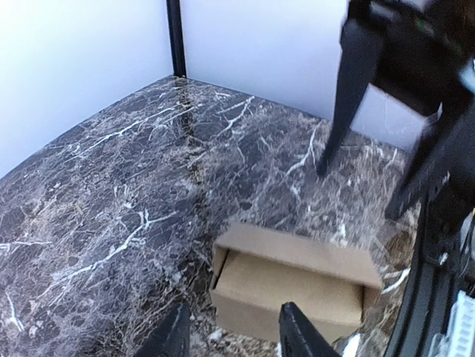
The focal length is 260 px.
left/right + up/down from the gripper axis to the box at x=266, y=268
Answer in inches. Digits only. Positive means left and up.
(-0.8, -1.5)
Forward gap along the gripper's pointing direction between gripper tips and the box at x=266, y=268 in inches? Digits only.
2.7
